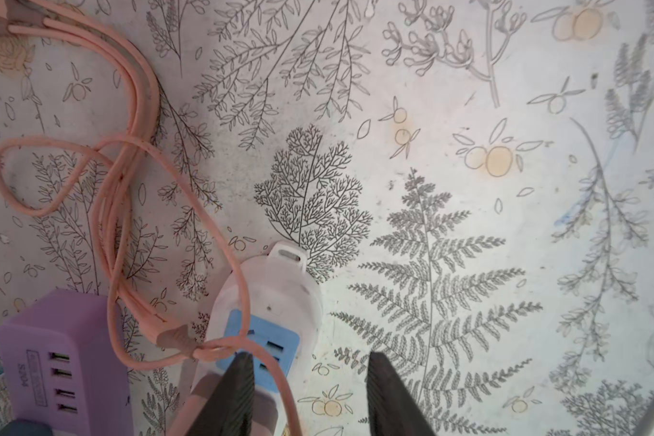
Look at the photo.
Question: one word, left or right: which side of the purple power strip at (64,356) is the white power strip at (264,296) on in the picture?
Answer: right

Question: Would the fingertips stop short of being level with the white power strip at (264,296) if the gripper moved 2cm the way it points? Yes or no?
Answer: Yes.

